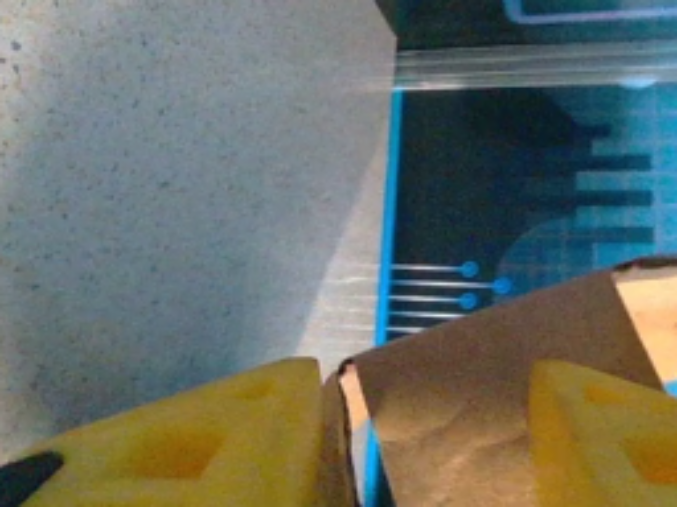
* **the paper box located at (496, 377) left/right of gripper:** Right.
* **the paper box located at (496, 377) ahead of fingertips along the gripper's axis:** 0.027 m.
